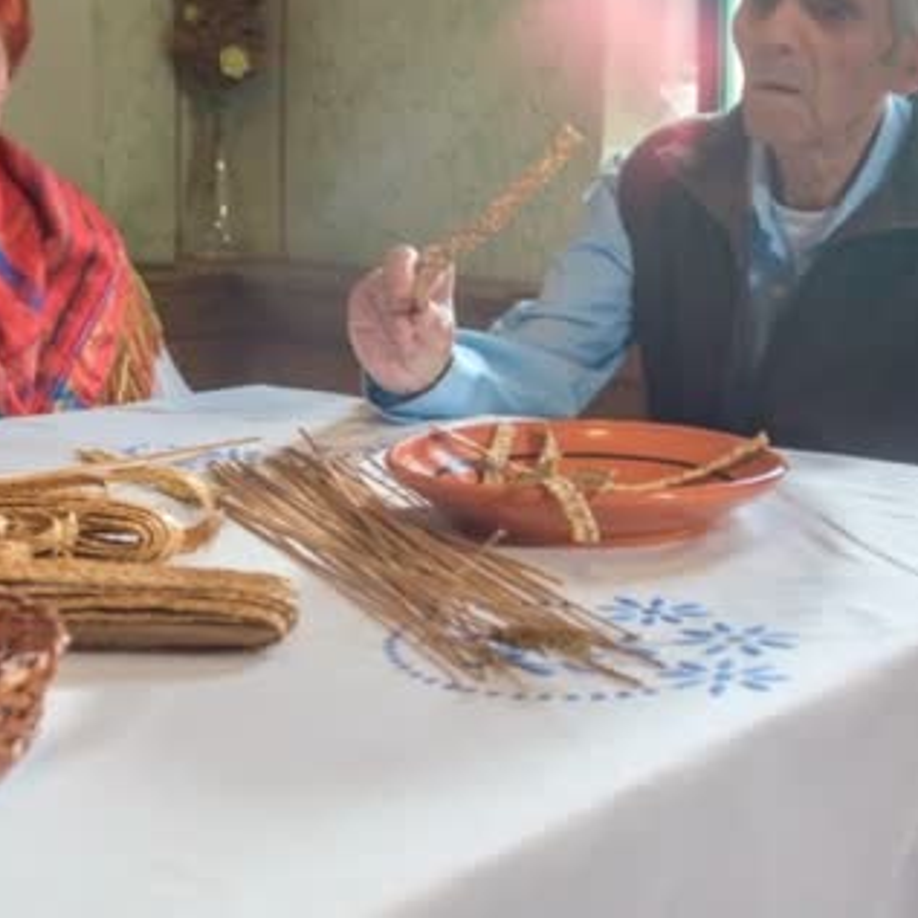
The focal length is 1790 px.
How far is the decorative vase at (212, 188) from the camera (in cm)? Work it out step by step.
Edge pixels: (209, 96), (209, 259)
Actual size: about 29.3 cm
Size in pixels = 259 - 96 = 163 px
Depth = focal length * actual size / size in pixels = 1790 * 29.3 / 163 = 321.8 cm
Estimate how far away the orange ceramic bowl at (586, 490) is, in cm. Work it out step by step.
Edge pixels: (385, 465), (787, 465)
Actual size: about 25.7 cm
Size in pixels = 787 - 385 = 402 px
Depth = focal length * actual size / size in pixels = 1790 * 25.7 / 402 = 114.4 cm
